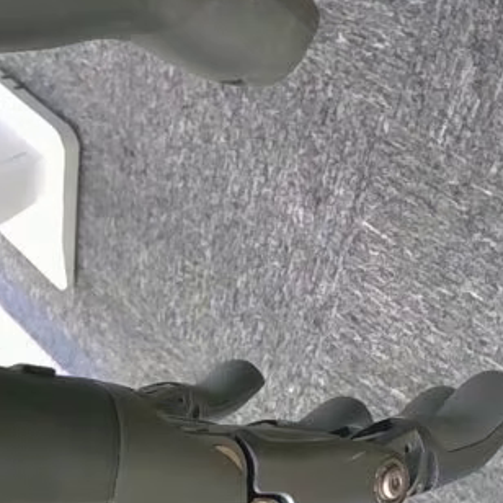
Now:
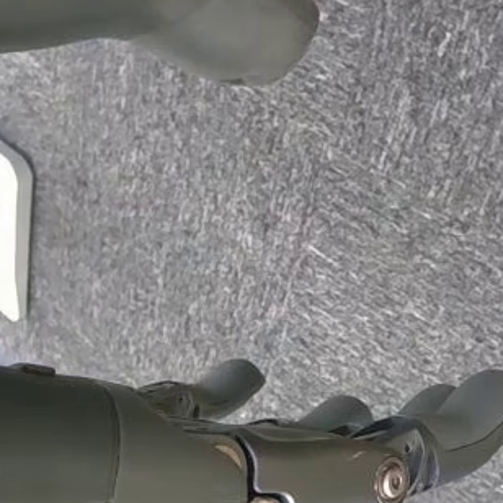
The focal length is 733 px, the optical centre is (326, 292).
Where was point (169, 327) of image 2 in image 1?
[216, 299]
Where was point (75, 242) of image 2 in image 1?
[122, 212]
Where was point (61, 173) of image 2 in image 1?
[108, 143]
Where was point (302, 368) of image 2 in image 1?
[353, 345]
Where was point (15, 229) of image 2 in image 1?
[63, 198]
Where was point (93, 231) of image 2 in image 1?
[141, 201]
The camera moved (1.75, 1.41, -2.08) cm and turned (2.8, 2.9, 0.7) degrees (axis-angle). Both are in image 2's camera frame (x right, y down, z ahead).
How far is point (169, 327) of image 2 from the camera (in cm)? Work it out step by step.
Match in image 1: (216, 299)
Lens distortion: small
Corrected for the turn = (216, 299) rotated by (-2.8, -2.9, -0.7) degrees = (178, 337)
Shift in y = 337 - 327 = 10 px
Pixels from centre = 337 - 292 = 45 px
Depth = (focal length * move down - pixels from centre * move ahead) / shift = (733 * 1.41 - 45 * (-2.08)) / 10 = (1033.53 - (-93.6)) / 10 = 1127.13 / 10 = 112.7 cm
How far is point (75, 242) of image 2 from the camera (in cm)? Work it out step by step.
Match in image 1: (122, 212)
Lens distortion: small
Corrected for the turn = (122, 212) rotated by (-2.8, -2.9, -0.7) degrees = (82, 250)
Shift in y = 250 - 242 = 8 px, too small to triangulate
Depth ~ 119.1 cm
